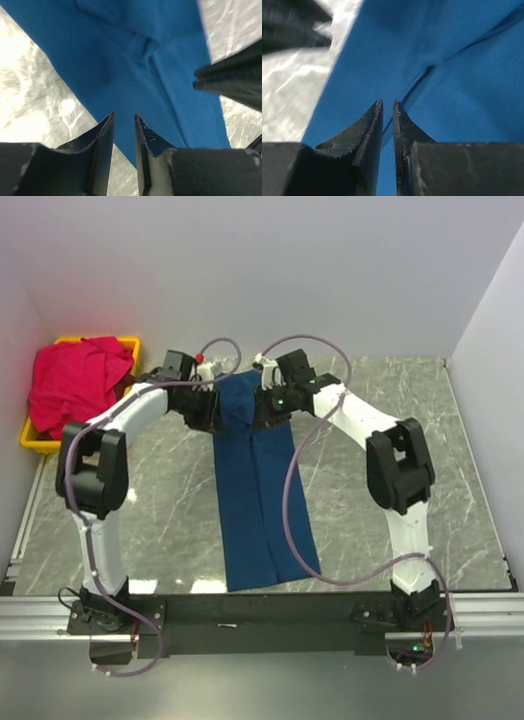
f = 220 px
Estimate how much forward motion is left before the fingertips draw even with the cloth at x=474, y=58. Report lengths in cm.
Roughly 6 cm
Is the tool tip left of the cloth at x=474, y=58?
Yes
